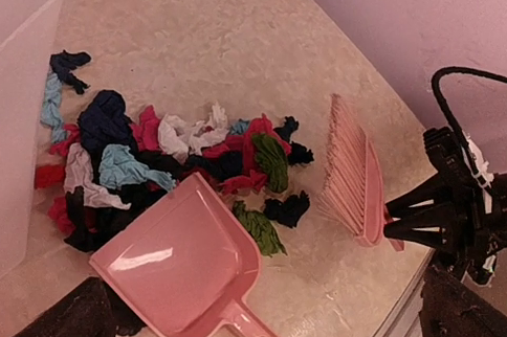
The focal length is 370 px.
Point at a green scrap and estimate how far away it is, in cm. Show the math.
Location: (255, 221)
Endpoints: (239, 201), (277, 253)
Apparent span = √((277 - 239)² + (253 - 201)²) = 64 px
Actual span ≈ 7.4 cm
Depth = focal length × actual span / apparent span = 370 × 7.4 / 64 = 42.8 cm
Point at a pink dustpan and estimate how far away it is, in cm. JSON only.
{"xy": [182, 265], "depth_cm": 33.9}
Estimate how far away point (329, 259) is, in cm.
43.5
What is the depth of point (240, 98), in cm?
51.6
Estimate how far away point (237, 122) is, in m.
0.475
